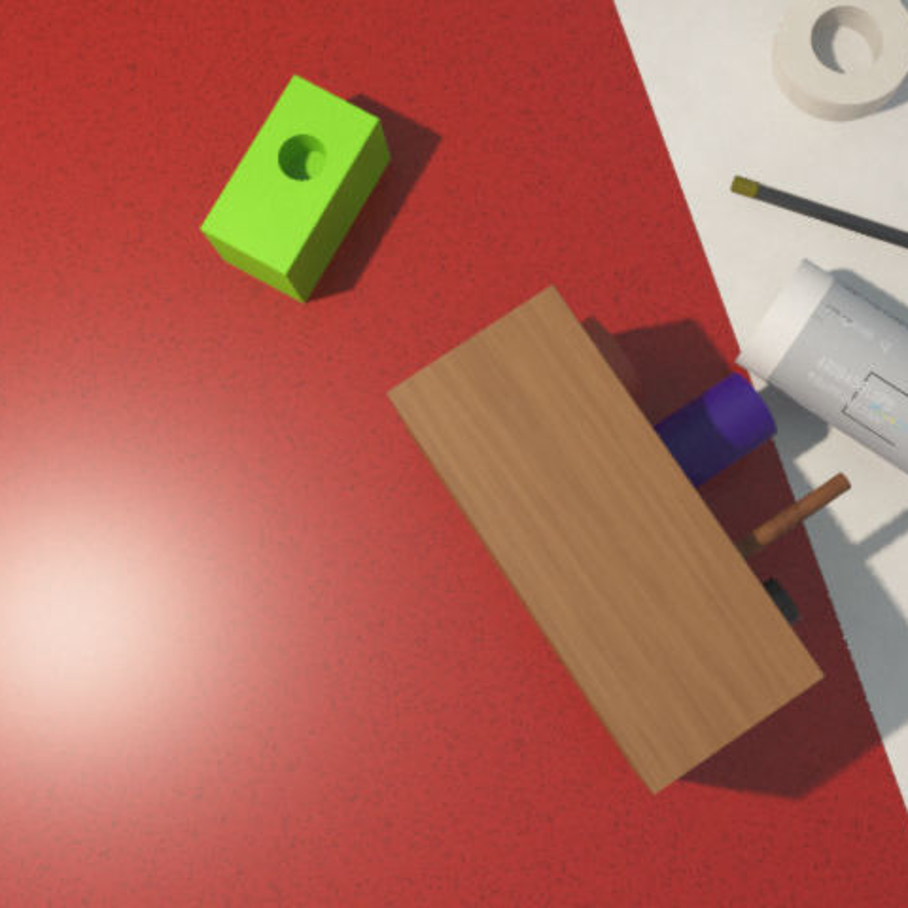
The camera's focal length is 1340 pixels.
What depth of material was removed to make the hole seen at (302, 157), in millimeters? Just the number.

18

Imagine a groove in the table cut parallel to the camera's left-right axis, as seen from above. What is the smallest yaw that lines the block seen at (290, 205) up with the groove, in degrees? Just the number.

61

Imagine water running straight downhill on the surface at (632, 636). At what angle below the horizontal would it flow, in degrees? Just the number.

0

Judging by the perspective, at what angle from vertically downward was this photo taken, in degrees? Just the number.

10

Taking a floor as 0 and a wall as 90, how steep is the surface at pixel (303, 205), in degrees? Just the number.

0

